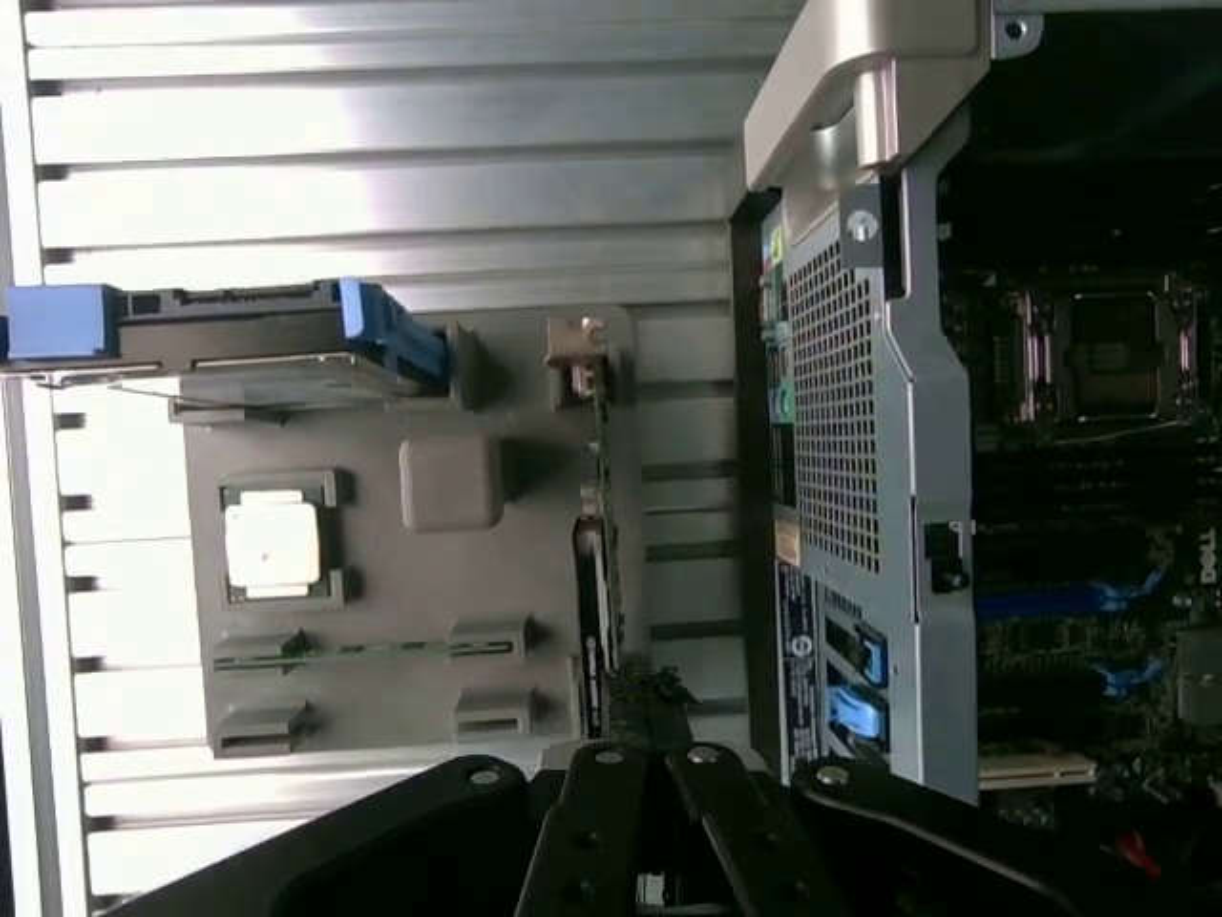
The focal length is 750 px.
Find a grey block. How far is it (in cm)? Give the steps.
Position in the image: (451, 472)
Edges: (401, 487), (502, 480)
Span in pixels = √((502 − 401)² + (487 − 480)²) = 101 px
Physical span ≈ 3.0 cm
Distance = focal length × physical span / span in pixels = 750 × 3.0 / 101 = 22.3 cm
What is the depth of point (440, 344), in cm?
31.7
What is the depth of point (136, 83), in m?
0.36
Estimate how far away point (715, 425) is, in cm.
37.3
